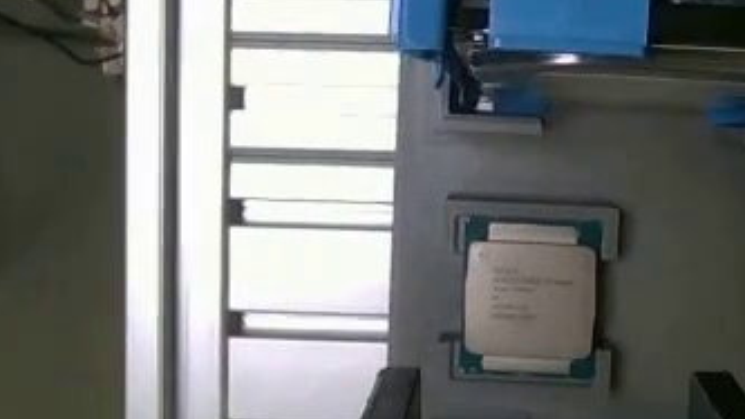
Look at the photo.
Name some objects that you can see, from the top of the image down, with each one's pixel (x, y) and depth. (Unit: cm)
1. gray plastic block: [486, 124], 26.1 cm
2. gray plastic block: [457, 209], 29.0 cm
3. gray plastic block: [448, 348], 29.4 cm

